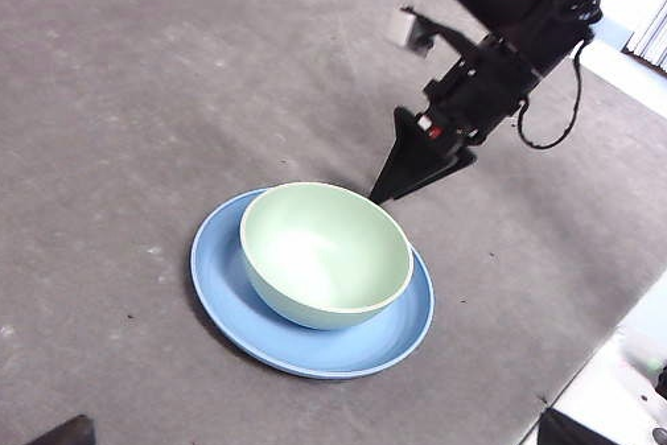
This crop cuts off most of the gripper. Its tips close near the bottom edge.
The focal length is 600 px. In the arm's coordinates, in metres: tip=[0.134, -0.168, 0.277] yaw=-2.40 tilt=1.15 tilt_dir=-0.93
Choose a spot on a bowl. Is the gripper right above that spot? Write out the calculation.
Bowl: at (324, 251)
Spot straight below the gripper: below the image
Offset right in the image ≈ 0.054 m
Offset up in the image ≈ 0.323 m
Image right, in the arm's axes = (cos(yaw), sin(yaw)) = (cos(-2.40), sin(-2.40)) = (-0.737, -0.675)
Image up, in the arm's axes = (-sin(yaw), cos(yaw)) = (0.675, -0.737)
Move = offset right × image right + offset up × image up = 0.054 × (-0.737, -0.675) + 0.323 × (0.675, -0.737) = (0.178, -0.275) m
New position = tip + move = (0.134, -0.168) + (0.178, -0.275) = (0.312, -0.443) m
Distance to move = √(0.178² + (-0.275)²) = 0.328 m
Lined up (within 0.02 m)? 0.328 ≥ 0.02, so no
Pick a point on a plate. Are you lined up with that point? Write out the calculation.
Plate: at (283, 343)
Spot straight below the gripper: below the image
Offset right in the image ≈ 0.025 m
Offset up in the image ≈ 0.223 m
Image right, in the arm's axes = (cos(yaw), sin(yaw)) = (cos(-2.40), sin(-2.40)) = (-0.737, -0.675)
Image up, in the arm's axes = (-sin(yaw), cos(yaw)) = (0.675, -0.737)
Move = offset right × image right + offset up × image up = 0.025 × (-0.737, -0.675) + 0.223 × (0.675, -0.737) = (0.132, -0.181) m
New position = tip + move = (0.134, -0.168) + (0.132, -0.181) = (0.266, -0.349) m
Distance to move = √(0.132² + (-0.181)²) = 0.224 m
Lined up (within 0.02 m)? 0.224 ≥ 0.02, so no
